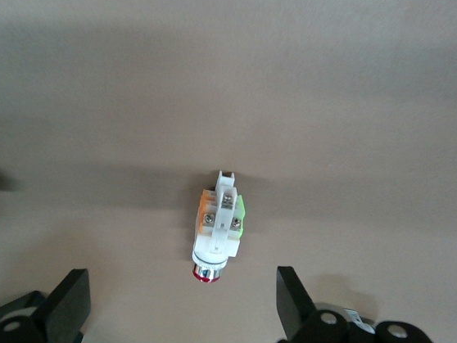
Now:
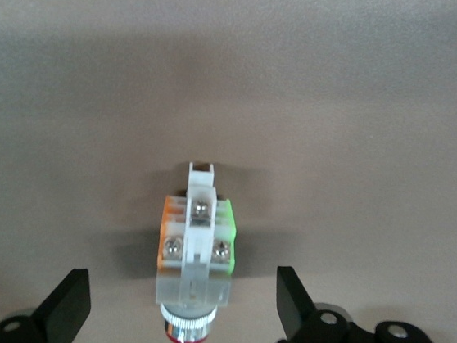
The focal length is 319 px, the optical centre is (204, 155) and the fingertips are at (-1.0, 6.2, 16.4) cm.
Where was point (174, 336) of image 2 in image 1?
[199, 274]
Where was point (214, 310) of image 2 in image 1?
[226, 260]
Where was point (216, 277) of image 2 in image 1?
[231, 238]
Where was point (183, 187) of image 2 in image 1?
[213, 184]
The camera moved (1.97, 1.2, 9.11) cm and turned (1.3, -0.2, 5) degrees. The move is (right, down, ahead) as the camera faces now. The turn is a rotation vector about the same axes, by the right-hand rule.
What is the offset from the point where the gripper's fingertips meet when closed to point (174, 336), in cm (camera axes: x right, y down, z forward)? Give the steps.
Same point in image 1: (199, 274)
Lens distortion: small
With the camera's turn undone = (199, 274) rotated by (-1.3, 0.2, -5) degrees = (211, 282)
Shift in y = 282 - 336 = -54 px
Pixels from centre = 282 - 155 = 127 px
Depth = (focal length * move down - pixels from centre * move ahead) / shift = (319 * 1.2 - 127 * 9.11) / (-54) = (382.8 - 1156.97) / (-54) = -774.17 / (-54) = 14.3 cm
Right of the camera = (x - centre x) * depth / focal length = (174 - 204) * 14.3 / 319 = -1.3 cm
Down from the camera = (y - centre y) * depth / focal length = (336 - 155) * 14.3 / 319 = 8.1 cm
Offset = (right, down, depth) - fingertips = (-1.3, 8.1, 14.3) - (-1.0, 6.2, 16.4) = (-0.3, 1.9, -2.1) cm
Between the fingers? no
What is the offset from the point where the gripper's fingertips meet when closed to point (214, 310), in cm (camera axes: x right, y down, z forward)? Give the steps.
Same point in image 1: (226, 260)
Lens distortion: small
With the camera's turn undone = (226, 260) rotated by (-1.3, 0.2, -5) degrees = (237, 266)
Shift in y = 266 - 310 = -44 px
Pixels from centre = 266 - 155 = 111 px
Depth = (focal length * move down - pixels from centre * move ahead) / shift = (319 * 1.2 - 111 * 9.11) / (-44) = (382.8 - 1011.21) / (-44) = -628.41 / (-44) = 14.3 cm
Right of the camera = (x - centre x) * depth / focal length = (214 - 204) * 14.3 / 319 = 0.4 cm
Down from the camera = (y - centre y) * depth / focal length = (310 - 155) * 14.3 / 319 = 6.9 cm
Offset = (right, down, depth) - fingertips = (0.4, 6.9, 14.3) - (-1.0, 6.2, 16.4) = (1.4, 0.7, -2.1) cm
Between the fingers? yes
